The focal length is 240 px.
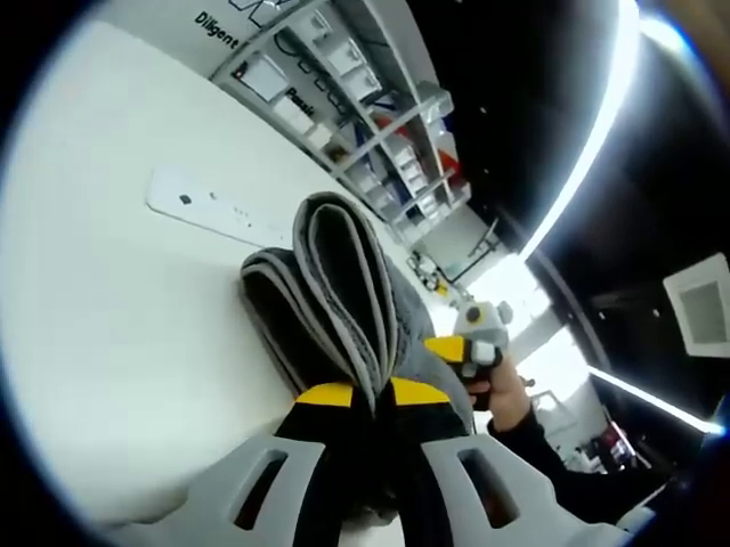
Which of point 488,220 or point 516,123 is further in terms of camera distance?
point 488,220

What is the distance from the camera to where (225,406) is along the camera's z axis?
0.081m

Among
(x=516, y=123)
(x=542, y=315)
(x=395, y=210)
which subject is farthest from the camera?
(x=542, y=315)

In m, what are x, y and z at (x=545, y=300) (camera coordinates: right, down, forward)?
(4.368, 0.662, 4.797)

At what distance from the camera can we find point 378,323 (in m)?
0.107

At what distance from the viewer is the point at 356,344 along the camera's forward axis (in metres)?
0.098

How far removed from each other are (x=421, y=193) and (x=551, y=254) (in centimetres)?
323.4

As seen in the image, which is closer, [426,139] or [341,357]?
[341,357]

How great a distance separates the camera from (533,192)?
299.6cm

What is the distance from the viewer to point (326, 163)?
2199 millimetres

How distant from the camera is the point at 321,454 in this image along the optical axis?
5.9 centimetres

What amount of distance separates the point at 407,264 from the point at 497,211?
478.4cm

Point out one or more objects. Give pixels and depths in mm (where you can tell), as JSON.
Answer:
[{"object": "folded grey terry towel", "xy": [331, 296], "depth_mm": 105}, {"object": "white worktop", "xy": [103, 342]}]

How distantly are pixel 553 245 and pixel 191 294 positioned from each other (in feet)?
17.393

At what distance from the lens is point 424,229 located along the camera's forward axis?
5.053 m

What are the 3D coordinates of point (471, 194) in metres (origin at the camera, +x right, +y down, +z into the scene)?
(2.506, -1.936, 5.321)

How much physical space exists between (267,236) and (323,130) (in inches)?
92.54

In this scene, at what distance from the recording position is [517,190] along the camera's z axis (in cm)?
341.8
